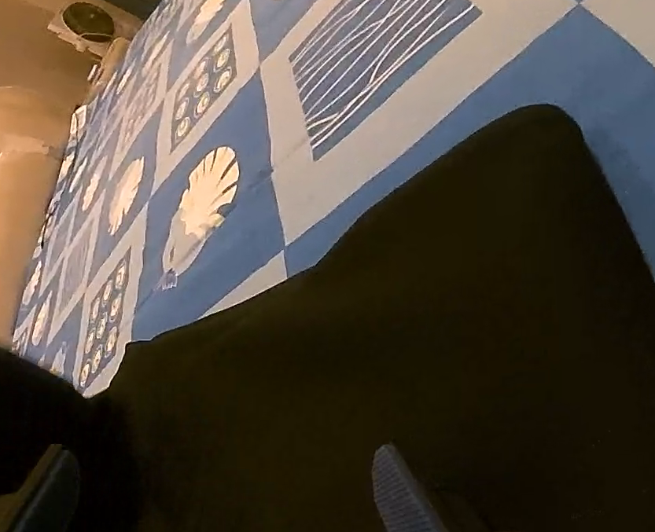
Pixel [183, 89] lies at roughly 649 millimeters from the camera.
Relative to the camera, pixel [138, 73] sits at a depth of 1081 millimeters.
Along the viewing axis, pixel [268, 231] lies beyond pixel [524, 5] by 108 millimeters.
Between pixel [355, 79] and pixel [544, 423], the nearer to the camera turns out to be pixel [544, 423].
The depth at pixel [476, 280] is 172 millimeters.
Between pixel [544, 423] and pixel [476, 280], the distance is 58 millimeters.
